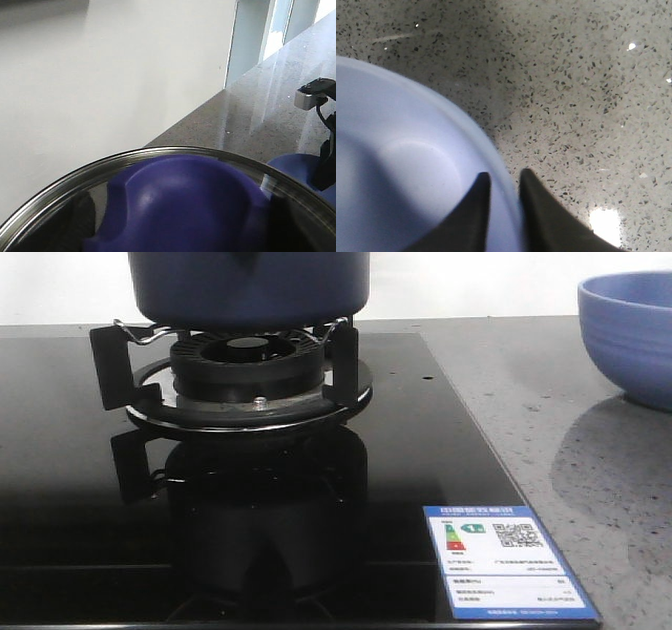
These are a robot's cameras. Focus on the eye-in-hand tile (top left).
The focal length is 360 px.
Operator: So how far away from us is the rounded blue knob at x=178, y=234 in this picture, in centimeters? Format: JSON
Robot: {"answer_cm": 12.3}
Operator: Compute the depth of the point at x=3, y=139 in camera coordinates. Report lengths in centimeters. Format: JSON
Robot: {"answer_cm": 38.4}
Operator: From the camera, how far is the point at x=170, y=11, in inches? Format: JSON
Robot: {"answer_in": 21.3}
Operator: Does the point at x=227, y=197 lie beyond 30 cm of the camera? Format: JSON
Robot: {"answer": false}
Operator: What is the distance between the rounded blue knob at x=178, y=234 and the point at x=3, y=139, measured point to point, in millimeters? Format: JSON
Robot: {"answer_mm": 315}
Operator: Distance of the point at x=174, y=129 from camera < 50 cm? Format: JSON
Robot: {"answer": false}
